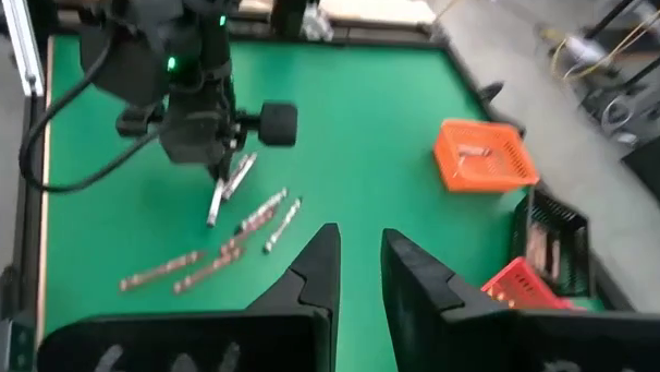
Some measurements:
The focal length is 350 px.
Q: How far into the scene is pixel column 603, row 86, counting from the camera?
1) 2.66 metres
2) 1.31 metres
A: 1)
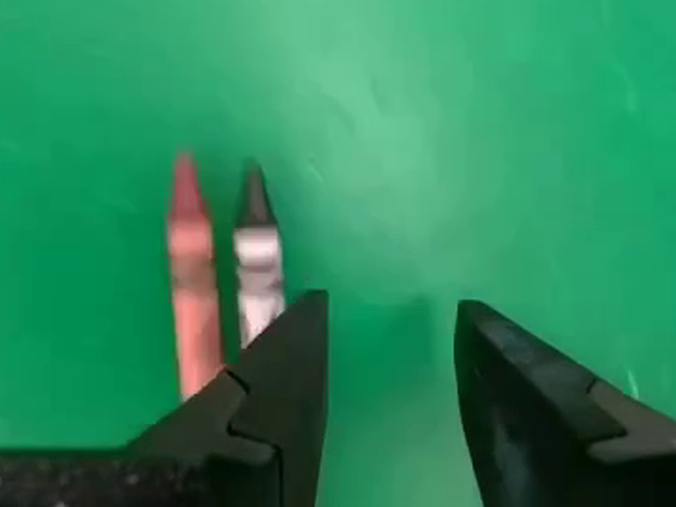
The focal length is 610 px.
Q: How far into the scene is pixel column 8, row 396, counting from the camera?
1) 0.12 metres
2) 0.03 metres
3) 0.06 metres
4) 0.01 metres
A: 1)
